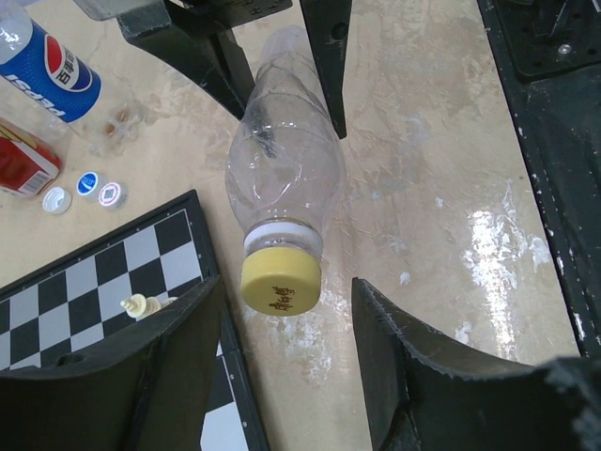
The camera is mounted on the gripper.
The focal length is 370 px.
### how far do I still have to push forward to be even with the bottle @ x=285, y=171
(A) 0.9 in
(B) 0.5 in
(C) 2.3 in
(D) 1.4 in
D

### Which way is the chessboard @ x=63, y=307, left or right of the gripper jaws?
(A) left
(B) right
A

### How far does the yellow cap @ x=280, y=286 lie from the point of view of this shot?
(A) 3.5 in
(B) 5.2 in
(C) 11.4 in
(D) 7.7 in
B

